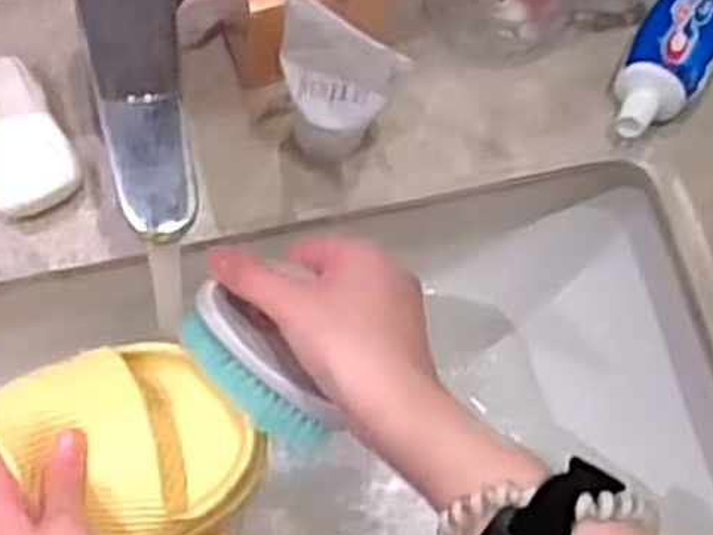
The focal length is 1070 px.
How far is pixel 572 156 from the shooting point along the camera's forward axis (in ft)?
1.928

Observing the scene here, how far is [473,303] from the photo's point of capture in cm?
70.8

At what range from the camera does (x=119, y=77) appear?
40.1cm

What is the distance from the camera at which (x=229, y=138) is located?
570 millimetres

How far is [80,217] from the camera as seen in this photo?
539 millimetres

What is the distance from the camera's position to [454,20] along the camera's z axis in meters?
0.605

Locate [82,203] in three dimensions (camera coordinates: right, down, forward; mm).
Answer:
(-141, -32, 540)

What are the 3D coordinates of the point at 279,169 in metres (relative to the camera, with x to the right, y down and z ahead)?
(-0.043, -0.050, 0.569)

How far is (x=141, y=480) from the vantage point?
0.472 meters

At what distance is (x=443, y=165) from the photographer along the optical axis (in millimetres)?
582

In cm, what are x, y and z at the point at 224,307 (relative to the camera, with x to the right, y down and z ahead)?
(-6.2, 1.9, 49.2)

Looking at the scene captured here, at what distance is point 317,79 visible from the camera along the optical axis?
1.758 feet

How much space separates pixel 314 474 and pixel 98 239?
218 mm

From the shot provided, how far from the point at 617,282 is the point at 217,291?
0.865 ft
